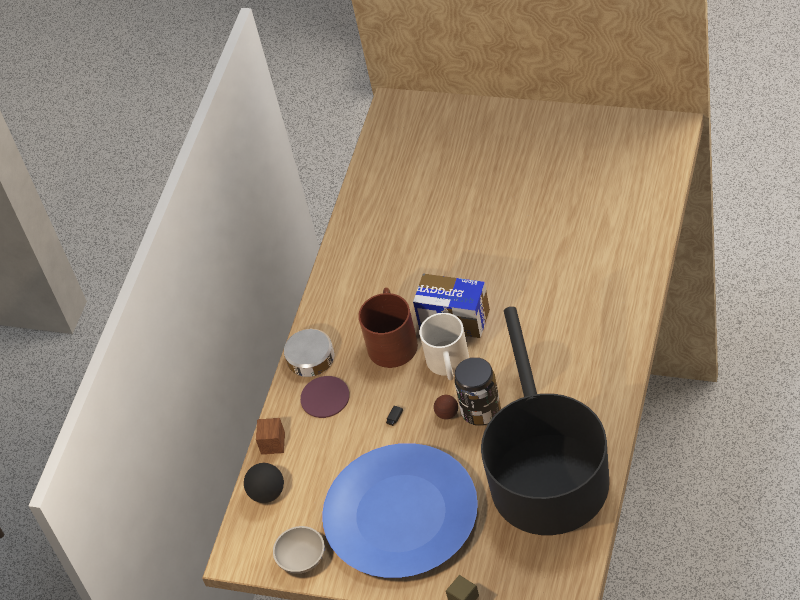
The distance of the mug located at [443, 343] from the ball located at [263, 482] is about 0.42 m.
In this image, the depth of the ball located at [263, 482] is roughly 3.07 m.
The depth of the mug located at [443, 343] is 3.26 m.
